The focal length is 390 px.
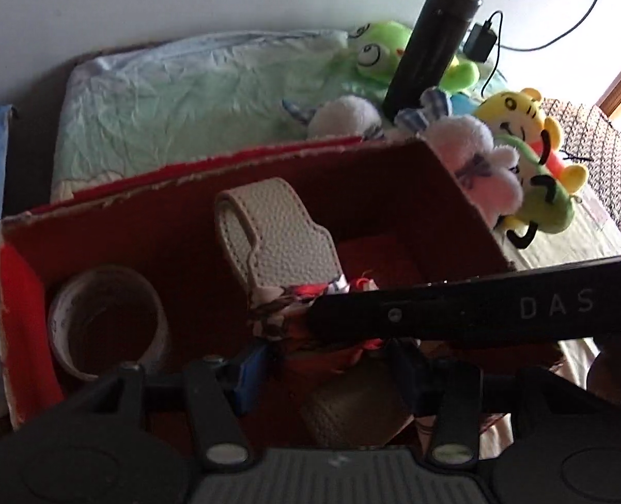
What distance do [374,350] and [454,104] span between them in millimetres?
506

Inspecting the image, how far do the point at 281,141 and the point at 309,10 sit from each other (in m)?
0.310

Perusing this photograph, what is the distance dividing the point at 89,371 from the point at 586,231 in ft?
2.132

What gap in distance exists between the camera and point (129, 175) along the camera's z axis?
14.08 inches

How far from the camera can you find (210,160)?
0.714 ft

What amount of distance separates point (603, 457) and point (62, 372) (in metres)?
0.280

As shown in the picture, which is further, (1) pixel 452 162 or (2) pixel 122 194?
(1) pixel 452 162

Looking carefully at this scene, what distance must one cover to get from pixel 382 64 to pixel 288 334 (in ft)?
1.494

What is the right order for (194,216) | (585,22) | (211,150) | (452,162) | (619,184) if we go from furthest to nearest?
(619,184), (585,22), (211,150), (452,162), (194,216)

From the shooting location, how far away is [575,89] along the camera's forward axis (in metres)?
1.004

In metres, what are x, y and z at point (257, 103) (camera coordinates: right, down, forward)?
(-0.068, -0.184, 0.450)

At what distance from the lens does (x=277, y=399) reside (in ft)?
0.879

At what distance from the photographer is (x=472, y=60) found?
59.4cm

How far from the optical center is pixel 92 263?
233 mm

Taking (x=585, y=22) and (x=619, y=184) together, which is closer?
(x=585, y=22)

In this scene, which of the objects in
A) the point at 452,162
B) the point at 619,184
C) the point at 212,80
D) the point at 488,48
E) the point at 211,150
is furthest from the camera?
the point at 619,184

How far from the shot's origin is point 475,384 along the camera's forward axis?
84 millimetres

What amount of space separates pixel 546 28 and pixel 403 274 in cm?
89.7

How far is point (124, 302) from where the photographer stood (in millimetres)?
284

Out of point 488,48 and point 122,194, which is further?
point 488,48

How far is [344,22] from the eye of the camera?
596 millimetres

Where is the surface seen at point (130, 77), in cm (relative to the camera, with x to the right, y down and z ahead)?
(-24.0, -22.6, 42.9)

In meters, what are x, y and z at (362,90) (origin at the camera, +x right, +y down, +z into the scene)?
(0.072, -0.230, 0.511)
